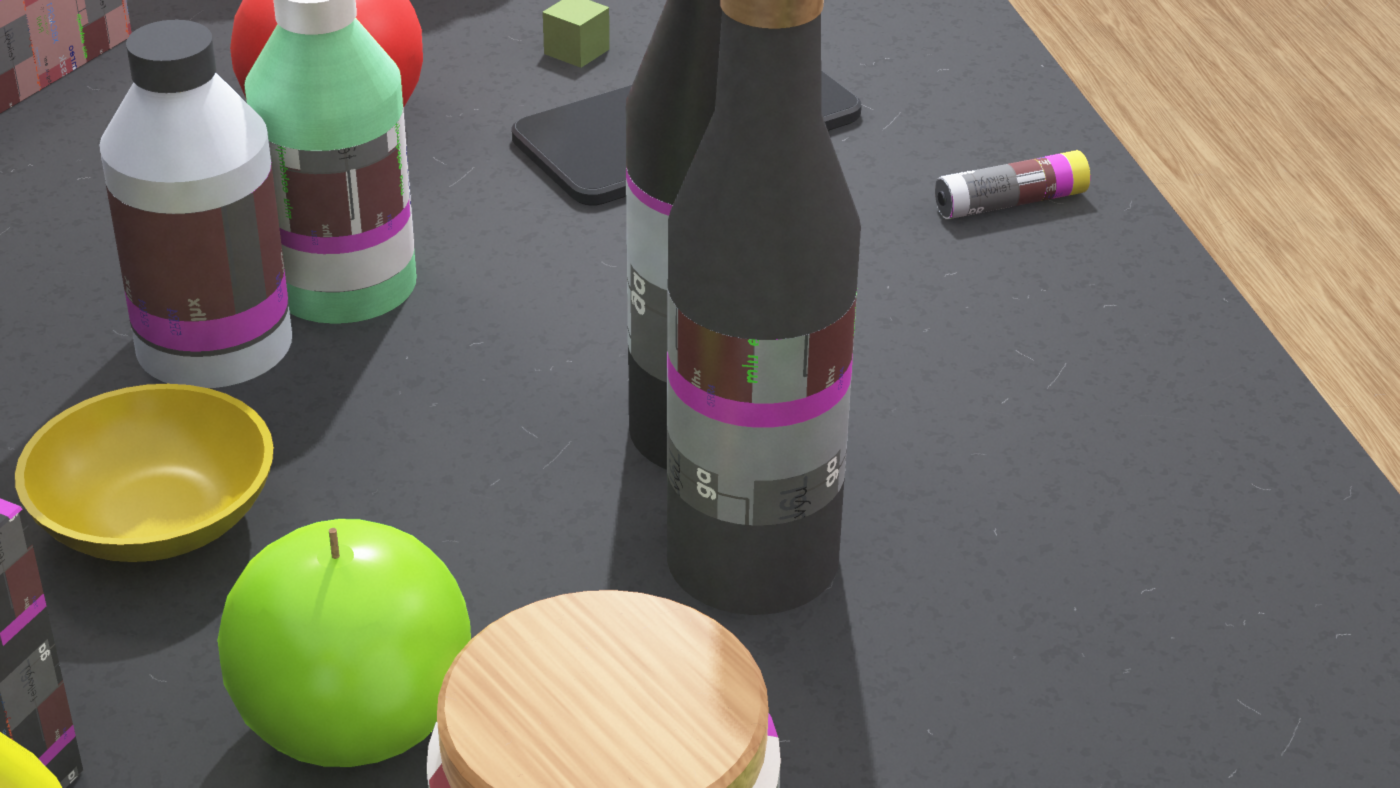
Guess how far the surface at (362, 231) is from the lens. Answer in cm. 86.8cm.
Who is nearer to the camera, the block located at (576, 31) or the bowl located at (145, 471)? The bowl.
In terms of depth, which comes first from the camera: the surface at (1309, 113) or the bottle located at (760, 326)? The bottle located at (760, 326).
Distance of the surface at (62, 67) from the lens? Answer in cm. 103.8cm.
depth from camera for the surface at (346, 183)
Answer in cm. 85.2cm.
